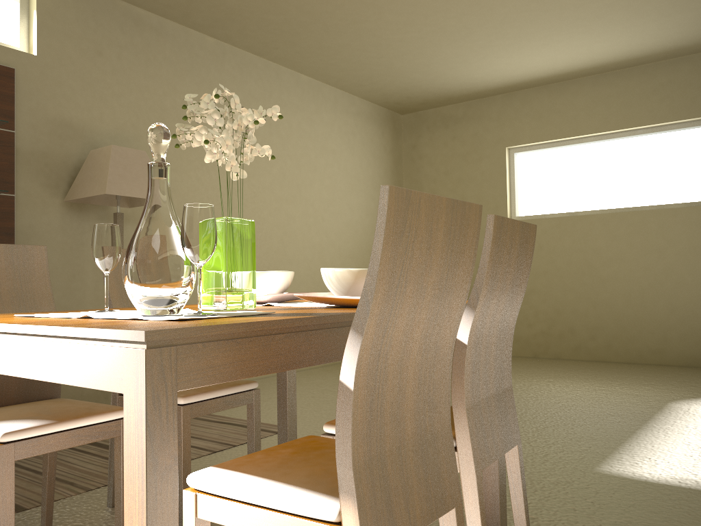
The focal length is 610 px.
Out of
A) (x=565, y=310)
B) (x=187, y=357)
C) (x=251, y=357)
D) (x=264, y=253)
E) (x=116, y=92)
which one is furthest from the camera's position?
(x=565, y=310)

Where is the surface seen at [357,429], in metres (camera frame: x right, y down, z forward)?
(0.01, 0.28, 1.04)

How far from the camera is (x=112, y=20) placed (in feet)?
14.6

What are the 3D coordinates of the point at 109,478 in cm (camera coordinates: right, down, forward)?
(-95, 84, 238)

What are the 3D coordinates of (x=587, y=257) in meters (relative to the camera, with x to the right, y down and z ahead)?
(2.48, -0.06, 6.38)

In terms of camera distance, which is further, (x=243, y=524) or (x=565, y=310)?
(x=565, y=310)

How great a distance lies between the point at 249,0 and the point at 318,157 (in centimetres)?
204

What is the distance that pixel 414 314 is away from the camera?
3.69ft

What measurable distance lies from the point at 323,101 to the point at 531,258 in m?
5.07

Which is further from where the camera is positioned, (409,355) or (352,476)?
(409,355)

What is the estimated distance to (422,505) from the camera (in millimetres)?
1164

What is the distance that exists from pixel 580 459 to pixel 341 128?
4663 millimetres

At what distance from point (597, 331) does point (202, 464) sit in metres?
4.71

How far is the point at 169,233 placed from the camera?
130 centimetres

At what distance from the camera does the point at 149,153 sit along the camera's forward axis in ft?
15.3

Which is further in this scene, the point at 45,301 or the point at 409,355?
the point at 45,301

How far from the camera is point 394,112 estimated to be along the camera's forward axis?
761cm

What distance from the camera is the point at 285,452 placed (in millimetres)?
1346

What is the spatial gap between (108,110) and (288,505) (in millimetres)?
4007

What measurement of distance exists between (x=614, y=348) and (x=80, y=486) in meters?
5.27

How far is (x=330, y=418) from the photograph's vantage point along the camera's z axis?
3.88 meters

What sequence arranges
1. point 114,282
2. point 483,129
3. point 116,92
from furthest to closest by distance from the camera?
point 483,129 > point 116,92 > point 114,282

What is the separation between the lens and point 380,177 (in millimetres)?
7290
